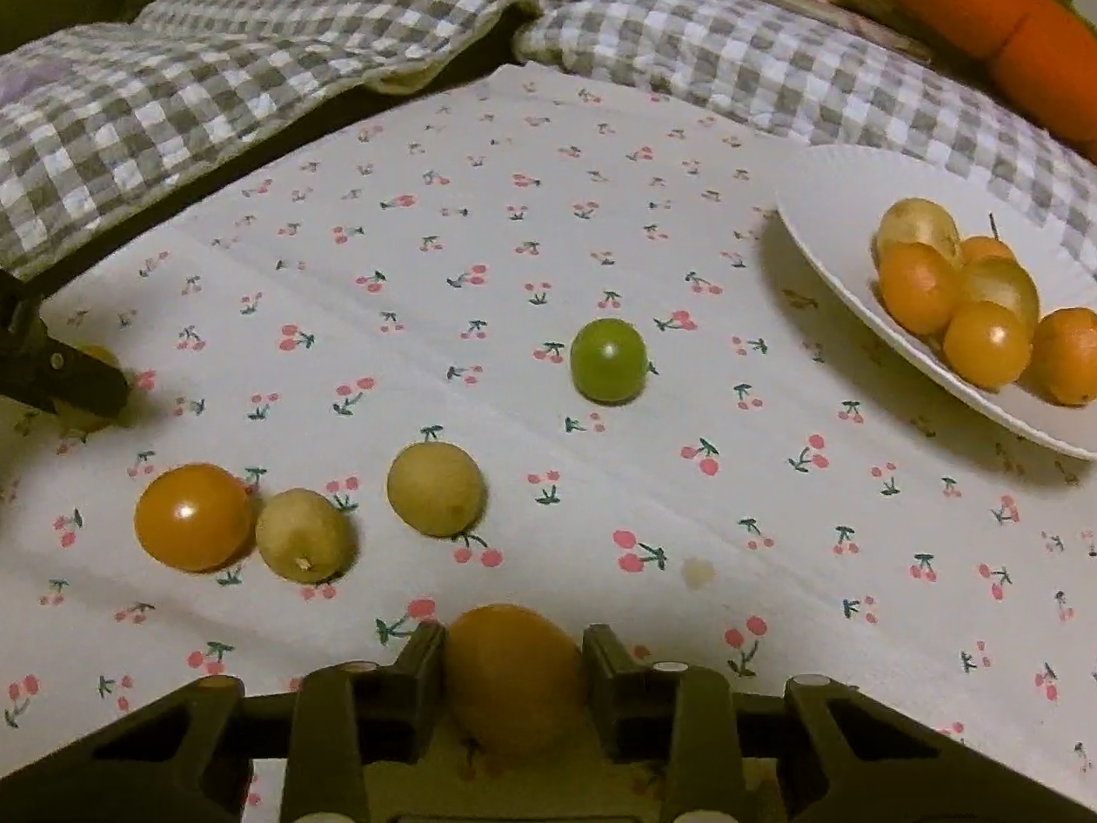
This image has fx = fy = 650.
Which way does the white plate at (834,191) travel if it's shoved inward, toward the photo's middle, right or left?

left

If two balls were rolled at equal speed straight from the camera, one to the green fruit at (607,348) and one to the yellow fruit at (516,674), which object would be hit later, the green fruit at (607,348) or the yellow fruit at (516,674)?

the green fruit

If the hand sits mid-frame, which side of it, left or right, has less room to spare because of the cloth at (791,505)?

right

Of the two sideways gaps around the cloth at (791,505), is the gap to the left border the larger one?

yes

